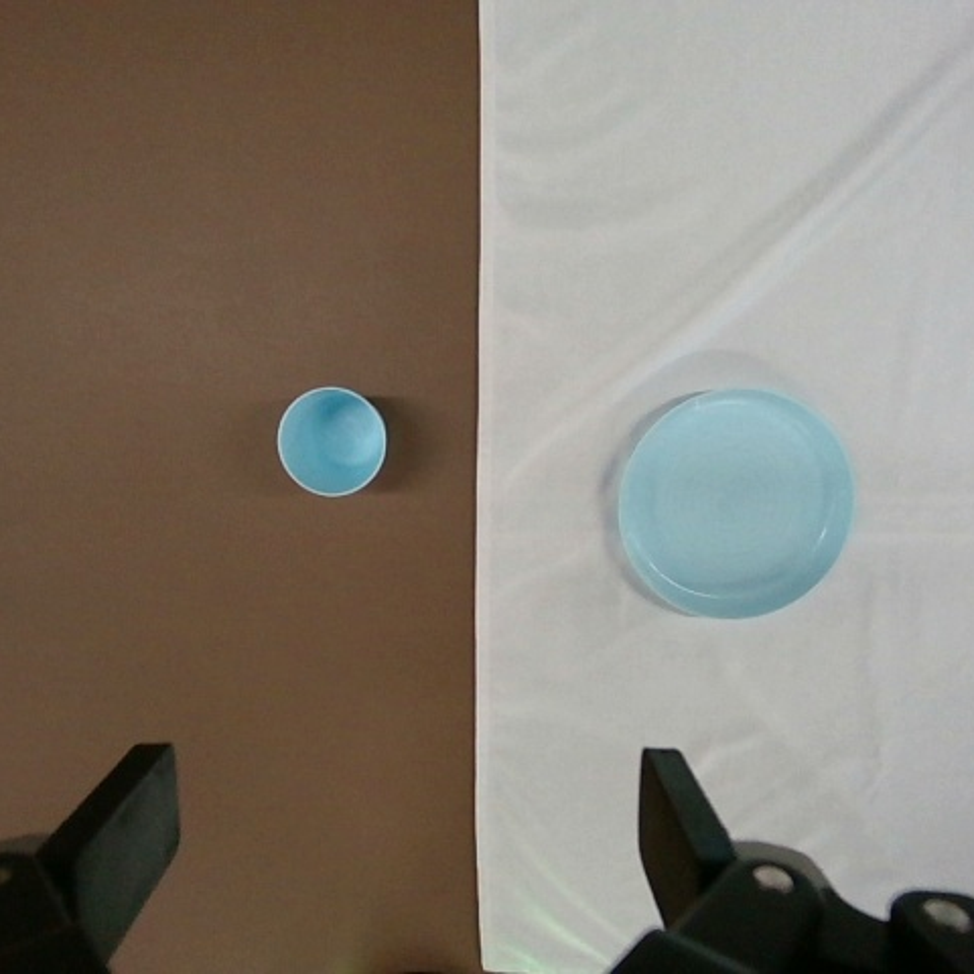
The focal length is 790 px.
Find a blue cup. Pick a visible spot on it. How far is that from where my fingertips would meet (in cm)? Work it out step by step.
Where the fingertips would meet: at (407, 793), depth ≈ 16.4 cm
Blue cup: at (331, 427), depth ≈ 62.0 cm
Ahead = object depth − fingertip depth = 62.0 − 16.4 = 45.6 cm
Right of the fingertips ≈ -8.8 cm
Down from the fingertips ≈ -11.6 cm
Straight-line distance = √(ahead² + right² + down²) = √(45.6² + (-8.8)² + (-11.6)²) = 47.9 cm
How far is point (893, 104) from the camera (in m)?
0.58
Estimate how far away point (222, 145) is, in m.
0.60
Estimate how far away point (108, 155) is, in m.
0.60
